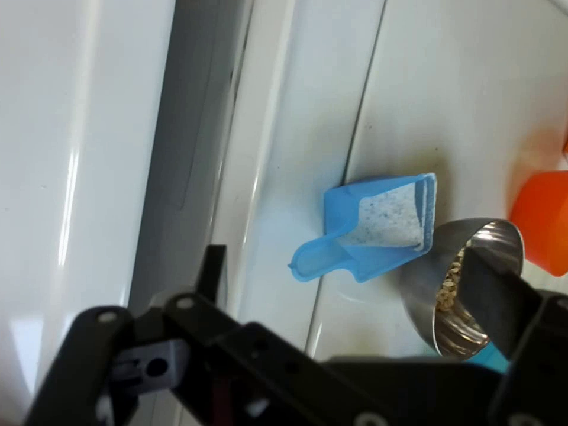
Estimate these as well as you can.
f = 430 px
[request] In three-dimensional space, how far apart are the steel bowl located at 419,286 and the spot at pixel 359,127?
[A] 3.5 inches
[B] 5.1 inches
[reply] B
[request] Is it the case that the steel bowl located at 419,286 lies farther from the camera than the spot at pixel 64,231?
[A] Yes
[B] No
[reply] A
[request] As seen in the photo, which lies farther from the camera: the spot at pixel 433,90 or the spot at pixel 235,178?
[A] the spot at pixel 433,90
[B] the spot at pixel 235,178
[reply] A
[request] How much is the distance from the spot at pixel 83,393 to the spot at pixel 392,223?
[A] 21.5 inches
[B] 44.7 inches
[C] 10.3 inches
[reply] C
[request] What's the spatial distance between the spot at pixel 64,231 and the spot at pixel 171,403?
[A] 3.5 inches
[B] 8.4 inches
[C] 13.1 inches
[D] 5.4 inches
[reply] D
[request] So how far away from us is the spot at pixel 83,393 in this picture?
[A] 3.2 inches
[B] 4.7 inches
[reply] A
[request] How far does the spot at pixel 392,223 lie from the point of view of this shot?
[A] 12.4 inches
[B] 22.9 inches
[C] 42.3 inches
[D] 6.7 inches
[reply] A
